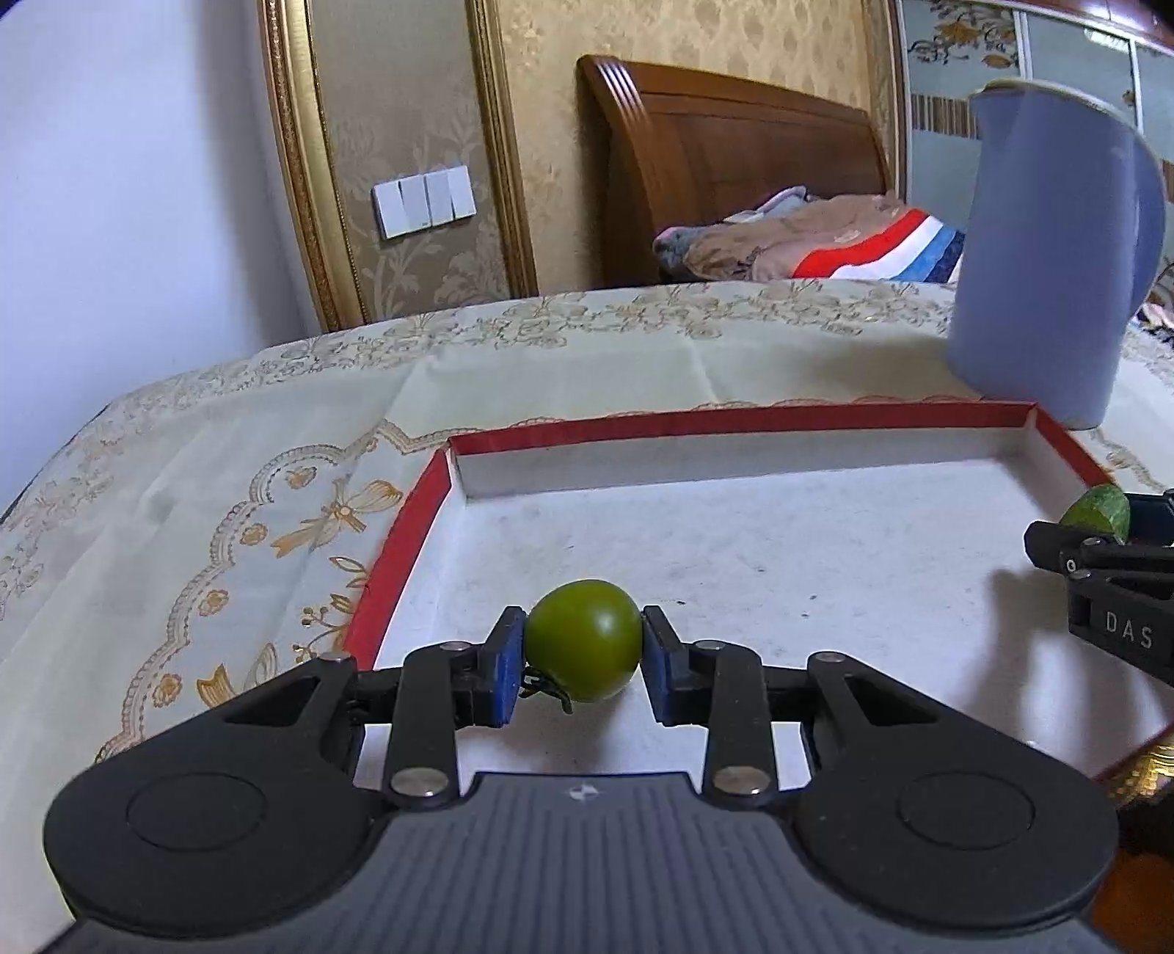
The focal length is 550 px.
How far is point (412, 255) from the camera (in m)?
0.80
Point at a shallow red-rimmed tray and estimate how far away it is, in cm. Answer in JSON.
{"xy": [866, 531], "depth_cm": 21.4}
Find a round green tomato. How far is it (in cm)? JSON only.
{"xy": [585, 630], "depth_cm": 13.6}
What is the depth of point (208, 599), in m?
0.22
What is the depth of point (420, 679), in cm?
8.7
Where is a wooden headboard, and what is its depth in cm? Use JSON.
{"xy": [703, 147], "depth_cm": 109.3}
